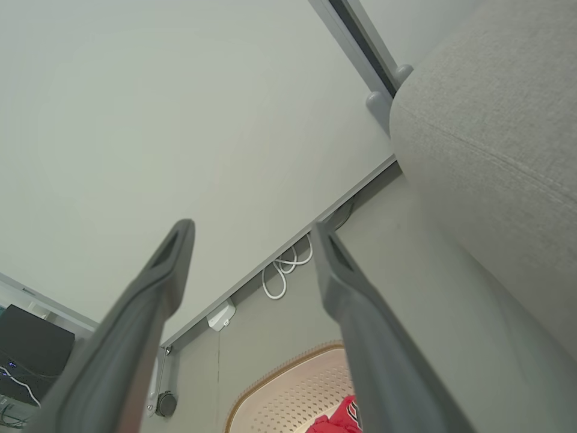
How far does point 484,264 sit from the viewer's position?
37.7cm

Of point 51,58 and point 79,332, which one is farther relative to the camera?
point 79,332

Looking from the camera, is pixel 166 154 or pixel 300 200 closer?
pixel 166 154

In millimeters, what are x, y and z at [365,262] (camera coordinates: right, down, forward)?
(177, 107, 706)

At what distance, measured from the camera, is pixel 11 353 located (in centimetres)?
137.0

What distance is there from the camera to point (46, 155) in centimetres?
55.0

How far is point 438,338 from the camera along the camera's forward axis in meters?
0.51

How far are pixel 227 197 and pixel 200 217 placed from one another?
8.5cm

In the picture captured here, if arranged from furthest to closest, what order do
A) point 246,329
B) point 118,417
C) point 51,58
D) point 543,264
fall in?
point 246,329 > point 51,58 > point 543,264 > point 118,417

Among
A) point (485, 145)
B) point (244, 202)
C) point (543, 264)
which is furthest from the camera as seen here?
point (244, 202)

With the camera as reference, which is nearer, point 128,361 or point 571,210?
point 128,361

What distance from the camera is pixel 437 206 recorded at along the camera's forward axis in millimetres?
392

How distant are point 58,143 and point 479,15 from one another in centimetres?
72.8

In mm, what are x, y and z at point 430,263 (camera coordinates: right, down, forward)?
(276, 91, 606)

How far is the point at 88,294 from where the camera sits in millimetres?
746

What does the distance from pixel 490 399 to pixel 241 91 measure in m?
0.65

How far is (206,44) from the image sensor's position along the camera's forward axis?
52.9cm

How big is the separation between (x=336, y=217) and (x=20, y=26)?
2.621ft

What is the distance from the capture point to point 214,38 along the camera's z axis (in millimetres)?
529

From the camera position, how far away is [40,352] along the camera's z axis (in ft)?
5.03

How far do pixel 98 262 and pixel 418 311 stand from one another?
74.0 cm

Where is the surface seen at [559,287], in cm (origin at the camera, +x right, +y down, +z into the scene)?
(19.5, 5.1, 22.5)

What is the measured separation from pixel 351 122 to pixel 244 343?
2.058ft
